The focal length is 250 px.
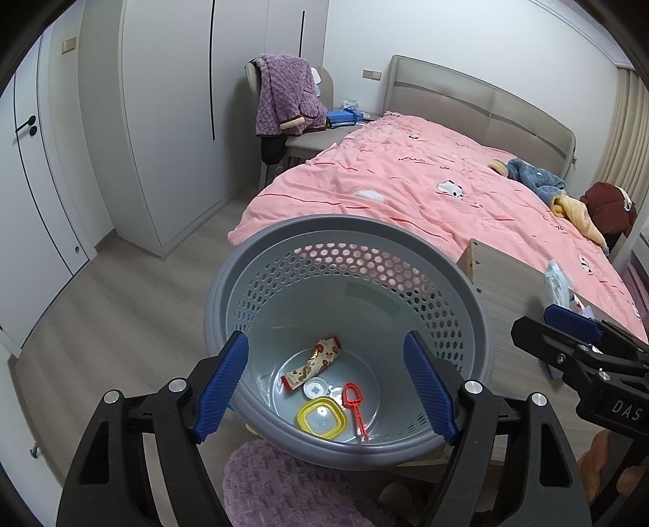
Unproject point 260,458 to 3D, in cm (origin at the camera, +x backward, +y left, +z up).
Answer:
(-28.5, 9.6, -26.5)

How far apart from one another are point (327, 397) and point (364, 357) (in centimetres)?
10.0

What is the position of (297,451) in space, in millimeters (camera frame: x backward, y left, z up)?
(-121, 17, -103)

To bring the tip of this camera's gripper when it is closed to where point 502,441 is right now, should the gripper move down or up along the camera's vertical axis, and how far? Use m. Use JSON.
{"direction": "down", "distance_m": 0.110}

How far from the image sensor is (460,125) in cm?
160.9

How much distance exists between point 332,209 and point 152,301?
930mm

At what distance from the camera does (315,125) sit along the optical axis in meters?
1.236

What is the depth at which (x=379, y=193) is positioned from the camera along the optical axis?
1.865 ft

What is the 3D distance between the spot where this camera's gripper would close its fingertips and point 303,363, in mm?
314

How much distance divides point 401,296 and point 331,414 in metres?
0.221

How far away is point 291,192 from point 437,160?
66.6 cm

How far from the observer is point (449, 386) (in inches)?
2.82

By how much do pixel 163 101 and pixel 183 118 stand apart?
15.7cm

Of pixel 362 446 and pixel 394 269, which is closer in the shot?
pixel 362 446

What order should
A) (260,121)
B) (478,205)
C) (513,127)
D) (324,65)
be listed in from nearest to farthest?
(478,205), (260,121), (513,127), (324,65)

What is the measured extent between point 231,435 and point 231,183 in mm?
1395

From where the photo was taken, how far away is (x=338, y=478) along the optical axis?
303mm

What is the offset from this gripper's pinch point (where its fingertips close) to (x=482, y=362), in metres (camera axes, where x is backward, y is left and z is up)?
(-0.046, -0.135, -0.039)

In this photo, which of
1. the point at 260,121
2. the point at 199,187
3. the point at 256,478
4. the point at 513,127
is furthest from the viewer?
the point at 513,127

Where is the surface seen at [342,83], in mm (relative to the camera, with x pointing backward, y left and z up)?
(-1909, -158, 1907)

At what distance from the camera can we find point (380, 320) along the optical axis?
1.229ft

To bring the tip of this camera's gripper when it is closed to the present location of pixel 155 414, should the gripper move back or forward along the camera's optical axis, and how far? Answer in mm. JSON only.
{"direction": "back", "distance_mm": 76}

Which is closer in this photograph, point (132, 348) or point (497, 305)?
point (497, 305)

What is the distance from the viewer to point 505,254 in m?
0.328

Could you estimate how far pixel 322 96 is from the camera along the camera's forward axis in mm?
1521

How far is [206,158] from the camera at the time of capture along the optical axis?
114.1 cm

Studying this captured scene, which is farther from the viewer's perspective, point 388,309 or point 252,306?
point 388,309
